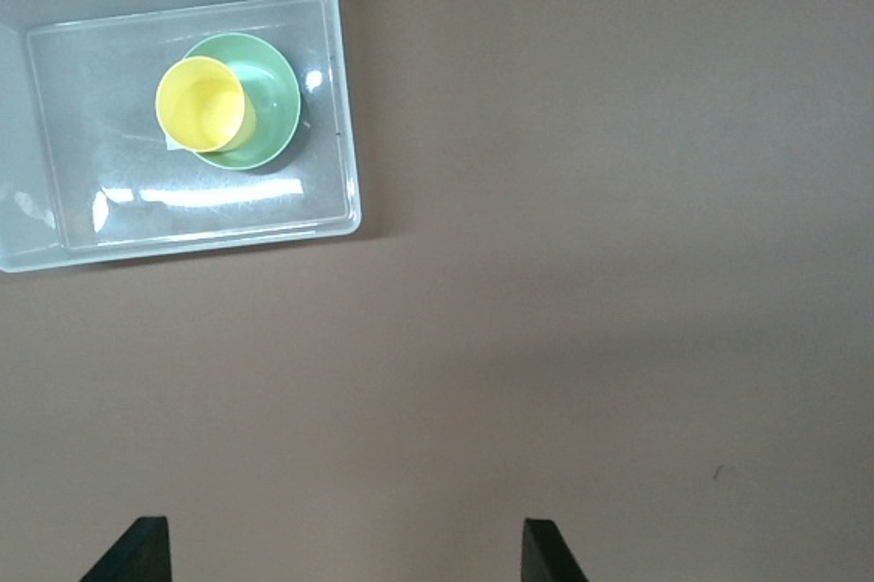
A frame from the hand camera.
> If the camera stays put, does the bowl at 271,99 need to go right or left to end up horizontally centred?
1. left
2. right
2
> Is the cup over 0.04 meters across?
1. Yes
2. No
1
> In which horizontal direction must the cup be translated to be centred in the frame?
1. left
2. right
2
